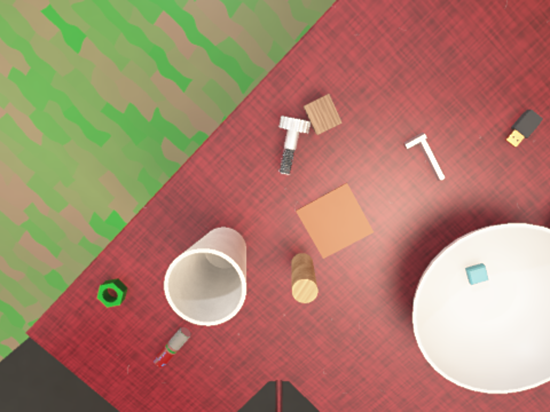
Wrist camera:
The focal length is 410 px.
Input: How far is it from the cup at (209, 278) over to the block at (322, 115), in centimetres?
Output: 19 cm
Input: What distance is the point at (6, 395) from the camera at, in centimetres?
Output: 57 cm
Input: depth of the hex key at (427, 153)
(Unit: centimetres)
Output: 40 cm
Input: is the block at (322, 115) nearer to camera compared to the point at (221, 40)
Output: yes
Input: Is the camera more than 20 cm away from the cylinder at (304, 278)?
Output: yes
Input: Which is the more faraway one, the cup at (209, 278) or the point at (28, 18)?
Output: the point at (28, 18)
